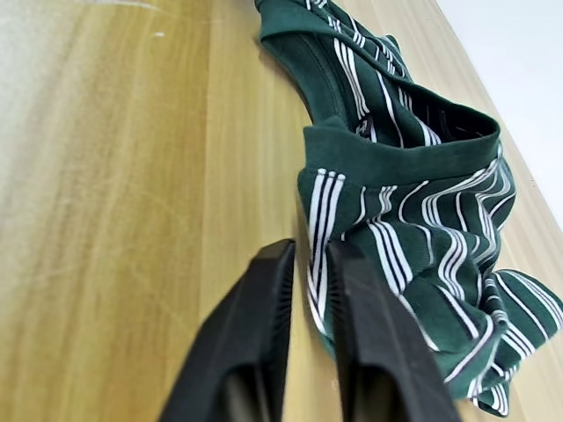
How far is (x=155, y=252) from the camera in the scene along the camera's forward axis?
0.346 feet

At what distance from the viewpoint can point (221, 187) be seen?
0.131 metres

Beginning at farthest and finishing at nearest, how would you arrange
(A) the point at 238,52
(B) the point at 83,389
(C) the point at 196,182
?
(A) the point at 238,52 > (C) the point at 196,182 > (B) the point at 83,389

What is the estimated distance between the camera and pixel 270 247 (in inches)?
3.73

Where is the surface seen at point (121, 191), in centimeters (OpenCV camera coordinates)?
(-6.8, -1.4, 10.7)

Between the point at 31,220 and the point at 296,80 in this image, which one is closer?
the point at 31,220

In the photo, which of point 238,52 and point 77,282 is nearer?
point 77,282

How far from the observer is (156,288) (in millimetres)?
101

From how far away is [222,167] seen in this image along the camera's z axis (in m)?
0.136

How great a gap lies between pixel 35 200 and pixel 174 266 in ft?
0.167

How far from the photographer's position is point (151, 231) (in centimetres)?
10.8

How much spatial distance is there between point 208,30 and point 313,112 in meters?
0.084

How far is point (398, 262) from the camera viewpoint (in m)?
0.123

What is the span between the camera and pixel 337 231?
0.385 ft

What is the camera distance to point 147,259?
0.103 meters

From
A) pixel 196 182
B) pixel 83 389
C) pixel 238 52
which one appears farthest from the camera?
pixel 238 52

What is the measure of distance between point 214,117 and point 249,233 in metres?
0.069

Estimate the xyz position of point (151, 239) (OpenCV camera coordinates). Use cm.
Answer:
(-5.5, 0.5, 10.6)

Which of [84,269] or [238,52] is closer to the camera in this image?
[84,269]

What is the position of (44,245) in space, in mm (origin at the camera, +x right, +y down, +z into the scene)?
(-82, 6, 89)

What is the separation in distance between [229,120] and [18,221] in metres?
0.103

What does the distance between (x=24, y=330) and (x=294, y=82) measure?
20.0cm

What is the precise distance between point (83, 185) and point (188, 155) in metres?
0.045
